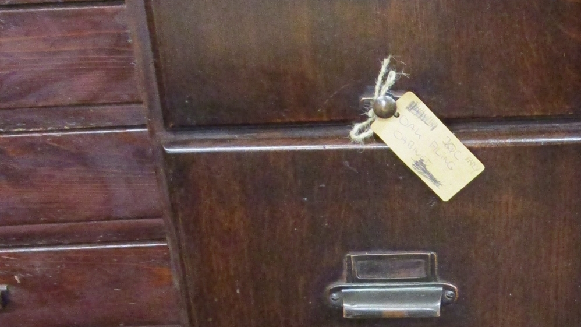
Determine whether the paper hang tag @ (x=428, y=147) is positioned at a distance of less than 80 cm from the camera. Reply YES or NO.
NO
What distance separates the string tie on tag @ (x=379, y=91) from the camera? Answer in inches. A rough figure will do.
41 in
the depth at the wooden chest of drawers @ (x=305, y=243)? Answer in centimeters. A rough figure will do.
110 cm
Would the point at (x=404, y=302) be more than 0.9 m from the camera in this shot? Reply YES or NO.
YES
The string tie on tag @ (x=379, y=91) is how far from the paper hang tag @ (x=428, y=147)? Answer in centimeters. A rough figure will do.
7 cm
